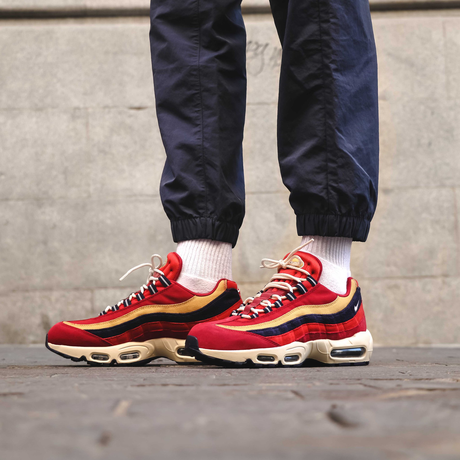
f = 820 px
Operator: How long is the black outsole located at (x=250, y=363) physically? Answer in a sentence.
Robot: The length of the black outsole located at (x=250, y=363) is about 0.26 m.
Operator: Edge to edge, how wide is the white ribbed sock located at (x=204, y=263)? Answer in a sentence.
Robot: To fit around the white ribbed sock located at (x=204, y=263), the fingers should spread 0.08 m.
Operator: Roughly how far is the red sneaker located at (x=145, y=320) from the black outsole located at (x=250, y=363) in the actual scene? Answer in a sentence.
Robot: The segment joining the red sneaker located at (x=145, y=320) and the black outsole located at (x=250, y=363) has a length of 0.21 m.
